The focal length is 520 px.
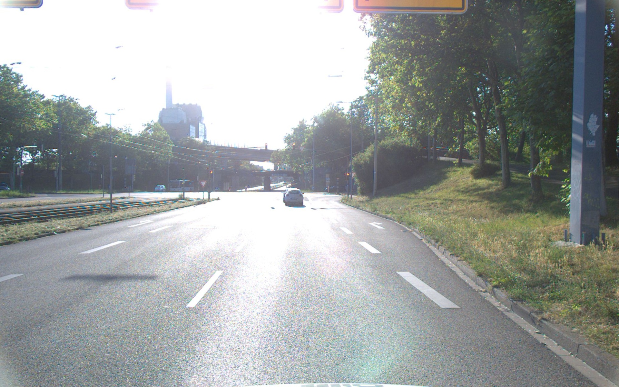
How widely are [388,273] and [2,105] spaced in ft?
252

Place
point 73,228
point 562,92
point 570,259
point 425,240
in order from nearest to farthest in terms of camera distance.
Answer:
point 570,259 < point 562,92 < point 425,240 < point 73,228

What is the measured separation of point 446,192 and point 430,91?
1455 centimetres

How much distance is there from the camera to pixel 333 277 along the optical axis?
8.96 meters

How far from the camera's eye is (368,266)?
10.5 metres

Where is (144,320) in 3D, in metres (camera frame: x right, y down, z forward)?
(-2.00, 1.46, 6.13)

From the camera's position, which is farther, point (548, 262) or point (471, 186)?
point (471, 186)

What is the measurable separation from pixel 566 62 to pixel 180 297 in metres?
11.2

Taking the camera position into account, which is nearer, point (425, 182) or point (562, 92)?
point (562, 92)

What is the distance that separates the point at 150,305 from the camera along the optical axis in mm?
6794

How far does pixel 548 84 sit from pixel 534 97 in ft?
2.04

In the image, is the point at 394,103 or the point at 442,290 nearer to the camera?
the point at 442,290

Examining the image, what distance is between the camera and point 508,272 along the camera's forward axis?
27.0 ft

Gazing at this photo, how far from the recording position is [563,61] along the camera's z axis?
14.1m

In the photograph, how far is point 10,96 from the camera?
73.5 metres

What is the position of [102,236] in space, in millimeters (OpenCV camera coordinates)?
(-6950, 1450, 17029)

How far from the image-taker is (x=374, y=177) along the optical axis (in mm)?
56942

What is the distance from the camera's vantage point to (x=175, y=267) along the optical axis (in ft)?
32.9

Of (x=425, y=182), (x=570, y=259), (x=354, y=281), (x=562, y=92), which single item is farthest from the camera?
(x=425, y=182)

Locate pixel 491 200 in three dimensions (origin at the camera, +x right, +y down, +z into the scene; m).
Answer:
(9.70, 0.54, 28.57)

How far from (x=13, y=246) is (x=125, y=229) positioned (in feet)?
17.5

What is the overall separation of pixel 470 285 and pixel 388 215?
22.1m

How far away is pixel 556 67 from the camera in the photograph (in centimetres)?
1362
